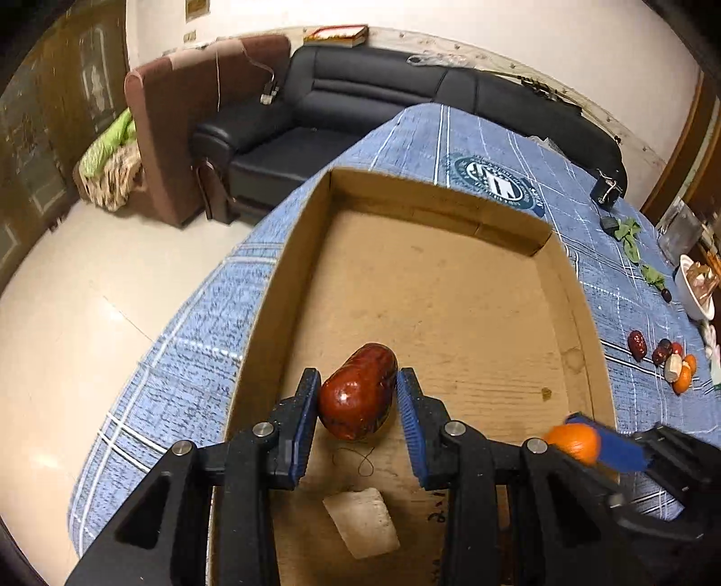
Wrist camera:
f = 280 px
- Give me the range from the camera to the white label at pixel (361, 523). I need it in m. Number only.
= 0.081
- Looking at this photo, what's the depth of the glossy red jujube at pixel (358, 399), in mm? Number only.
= 101
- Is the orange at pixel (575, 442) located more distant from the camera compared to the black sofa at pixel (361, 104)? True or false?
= false
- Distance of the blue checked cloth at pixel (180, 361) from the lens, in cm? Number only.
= 13.5
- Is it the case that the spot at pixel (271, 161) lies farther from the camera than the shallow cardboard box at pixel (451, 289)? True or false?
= true
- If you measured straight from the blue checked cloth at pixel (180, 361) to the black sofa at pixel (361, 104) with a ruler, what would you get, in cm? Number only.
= 135.3
